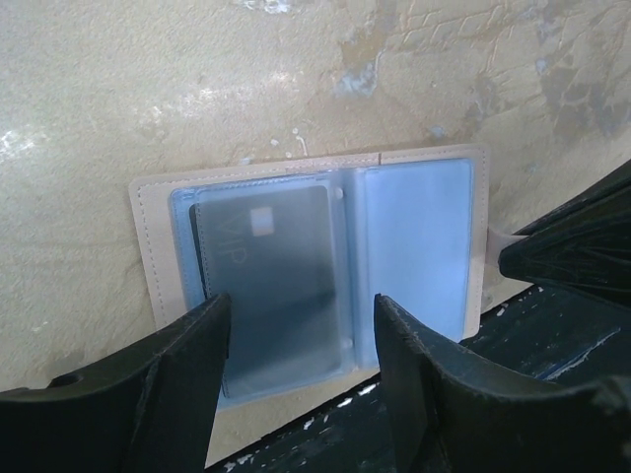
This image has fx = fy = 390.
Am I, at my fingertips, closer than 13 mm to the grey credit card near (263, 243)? no
